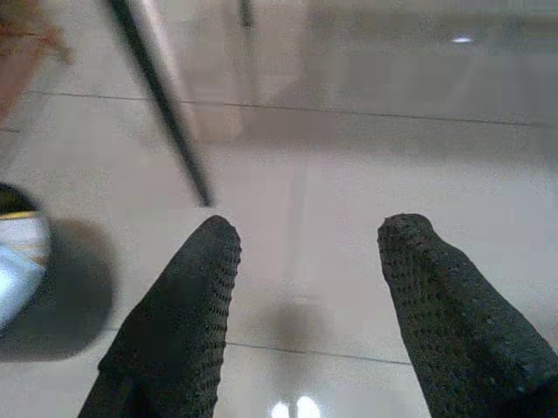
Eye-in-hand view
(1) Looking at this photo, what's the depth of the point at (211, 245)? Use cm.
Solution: Around 8.1 centimeters.
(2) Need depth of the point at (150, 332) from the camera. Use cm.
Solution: It's 6.2 centimeters away.
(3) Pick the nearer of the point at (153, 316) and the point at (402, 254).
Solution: the point at (153, 316)
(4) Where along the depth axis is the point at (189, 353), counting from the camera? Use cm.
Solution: I'd estimate 6.3 centimeters.
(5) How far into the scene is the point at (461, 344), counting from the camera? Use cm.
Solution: About 6.2 centimeters.
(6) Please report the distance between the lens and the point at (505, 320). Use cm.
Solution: Maybe 6.0 centimeters.
